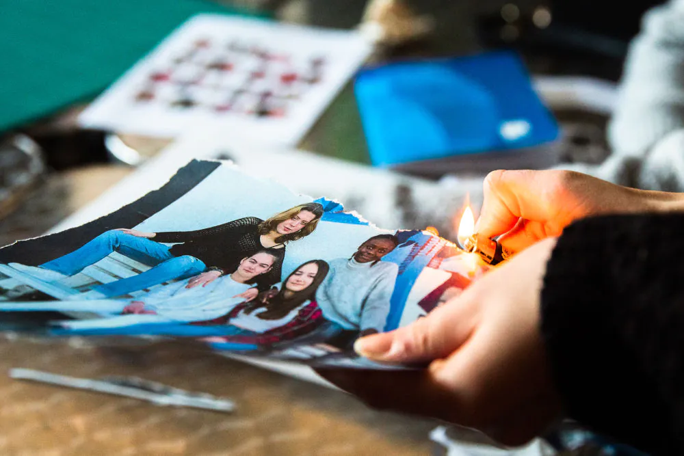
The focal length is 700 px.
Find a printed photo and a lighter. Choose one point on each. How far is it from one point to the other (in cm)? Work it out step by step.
Printed photo: pixel (232, 80), depth ≈ 62.5 cm
Lighter: pixel (486, 249), depth ≈ 33.6 cm
Gap in the image plane ≈ 21.9 cm
Depth gap = 62.5 − 33.6 = 28.9 cm
Distance = √(gap in the image plane² + depth gap²) = √(21.9² + 28.9²) = 36.3 cm
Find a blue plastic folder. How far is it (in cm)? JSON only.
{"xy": [451, 109], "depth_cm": 55.7}
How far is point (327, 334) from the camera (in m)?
0.314
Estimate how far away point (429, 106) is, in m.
0.560
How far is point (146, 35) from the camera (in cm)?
69.7
